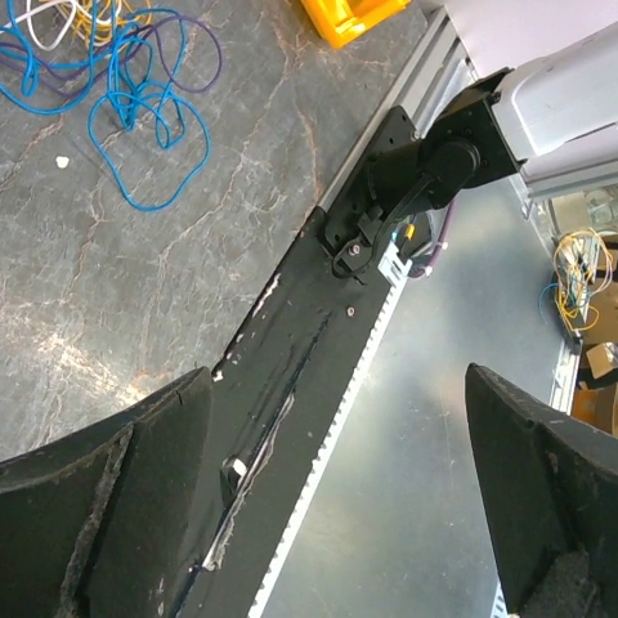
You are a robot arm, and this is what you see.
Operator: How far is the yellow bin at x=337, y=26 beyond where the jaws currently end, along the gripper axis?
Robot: Something like 367 mm.
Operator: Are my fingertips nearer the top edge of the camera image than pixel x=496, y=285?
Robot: No.
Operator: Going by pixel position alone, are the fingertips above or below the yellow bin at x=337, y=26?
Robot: In the image, the fingertips are below the yellow bin at x=337, y=26.
